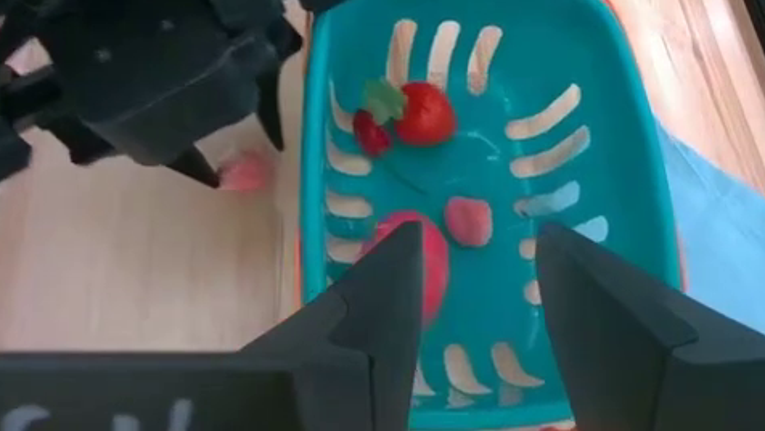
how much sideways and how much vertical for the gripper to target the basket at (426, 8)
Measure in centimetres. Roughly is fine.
2 cm to the left, then 3 cm up
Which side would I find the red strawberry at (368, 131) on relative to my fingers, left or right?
Left
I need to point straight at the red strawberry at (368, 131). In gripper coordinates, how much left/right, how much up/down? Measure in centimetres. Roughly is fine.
5 cm to the left, then 4 cm down
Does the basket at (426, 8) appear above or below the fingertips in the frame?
Above
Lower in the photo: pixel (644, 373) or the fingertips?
Pixel (644, 373)
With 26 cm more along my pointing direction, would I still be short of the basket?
No
